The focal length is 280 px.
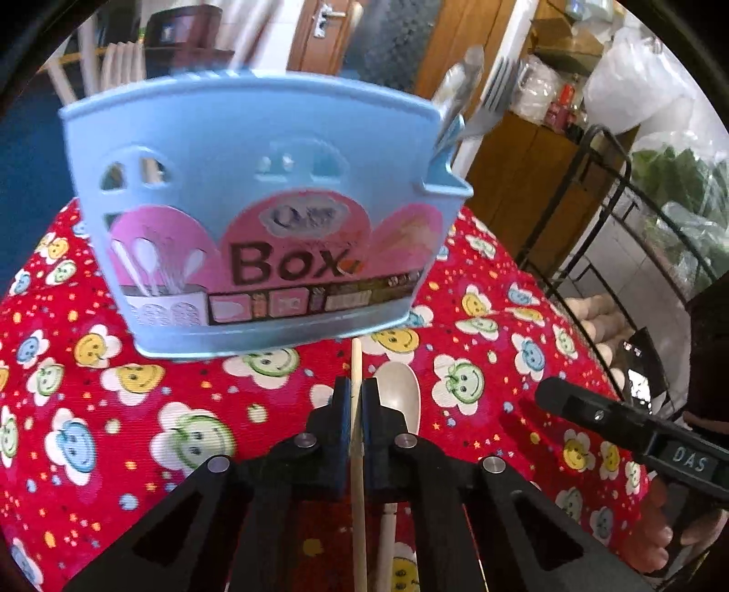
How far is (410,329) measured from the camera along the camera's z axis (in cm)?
17.9

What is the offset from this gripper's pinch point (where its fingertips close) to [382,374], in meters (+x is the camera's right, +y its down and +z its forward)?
(0.013, -0.001, 0.017)

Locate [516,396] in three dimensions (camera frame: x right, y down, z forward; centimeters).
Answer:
(10.9, 5.9, 16.6)

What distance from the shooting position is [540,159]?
68.4cm

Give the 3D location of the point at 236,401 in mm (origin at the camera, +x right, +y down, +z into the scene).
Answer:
(-57, 42, 117)

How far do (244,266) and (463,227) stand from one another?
299mm

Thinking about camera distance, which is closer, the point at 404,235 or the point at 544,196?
the point at 404,235

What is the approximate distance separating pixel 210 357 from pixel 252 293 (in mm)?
48

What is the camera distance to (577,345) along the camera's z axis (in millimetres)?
226

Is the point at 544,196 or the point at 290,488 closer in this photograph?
the point at 290,488

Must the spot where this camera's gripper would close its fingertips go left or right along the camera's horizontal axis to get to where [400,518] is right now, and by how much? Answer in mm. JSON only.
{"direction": "right", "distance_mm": 20}

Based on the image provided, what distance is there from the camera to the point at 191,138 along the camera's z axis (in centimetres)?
6.4

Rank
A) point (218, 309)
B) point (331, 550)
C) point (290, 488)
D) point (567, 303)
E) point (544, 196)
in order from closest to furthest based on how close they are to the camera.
point (290, 488)
point (331, 550)
point (218, 309)
point (567, 303)
point (544, 196)

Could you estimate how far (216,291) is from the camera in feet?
0.37

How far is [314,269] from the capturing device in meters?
0.12

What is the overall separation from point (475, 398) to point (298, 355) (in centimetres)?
11.0

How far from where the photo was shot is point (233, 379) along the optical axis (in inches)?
4.91

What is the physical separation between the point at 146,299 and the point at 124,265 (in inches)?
0.85

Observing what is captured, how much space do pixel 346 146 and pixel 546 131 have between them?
99.8 cm

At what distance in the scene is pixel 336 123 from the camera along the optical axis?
0.08 m

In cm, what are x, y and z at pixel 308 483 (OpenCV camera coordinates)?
(-1.4, 4.7, 6.6)

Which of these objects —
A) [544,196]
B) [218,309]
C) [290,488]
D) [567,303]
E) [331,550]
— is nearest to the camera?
[290,488]

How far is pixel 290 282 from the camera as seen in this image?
126 millimetres

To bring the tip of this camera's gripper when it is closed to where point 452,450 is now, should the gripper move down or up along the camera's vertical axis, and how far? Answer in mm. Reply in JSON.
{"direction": "down", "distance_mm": 40}

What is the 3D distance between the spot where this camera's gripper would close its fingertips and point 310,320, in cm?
4.6

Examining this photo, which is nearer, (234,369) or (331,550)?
(331,550)

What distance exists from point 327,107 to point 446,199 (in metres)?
0.08
